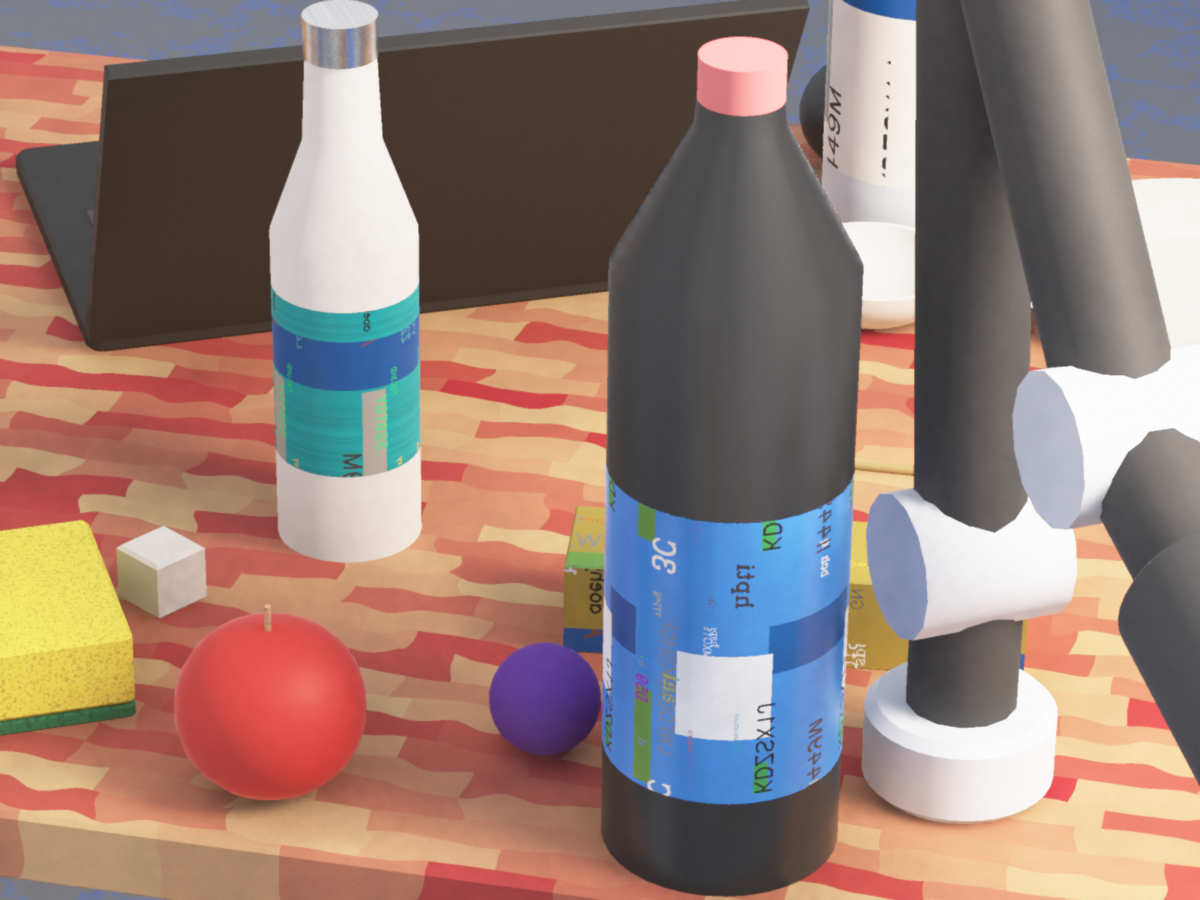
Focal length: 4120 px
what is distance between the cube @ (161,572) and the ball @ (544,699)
0.19 m
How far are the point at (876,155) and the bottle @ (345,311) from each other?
0.38 m
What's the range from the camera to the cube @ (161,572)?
1.65 m
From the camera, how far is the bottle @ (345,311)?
1.65 m
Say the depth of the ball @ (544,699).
1.55 m
